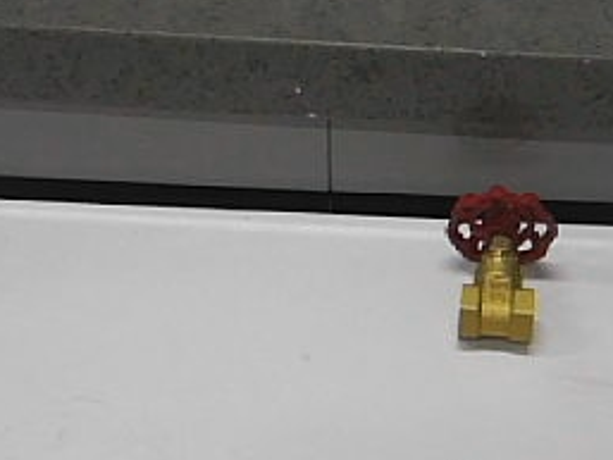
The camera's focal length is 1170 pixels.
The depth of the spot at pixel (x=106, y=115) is 61 cm.
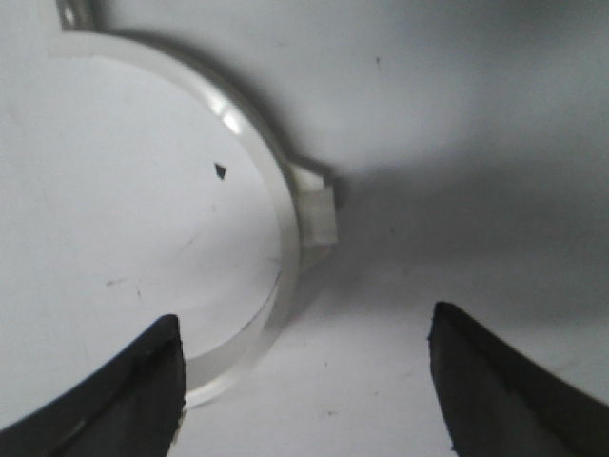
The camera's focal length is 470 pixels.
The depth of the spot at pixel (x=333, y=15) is 14 cm.
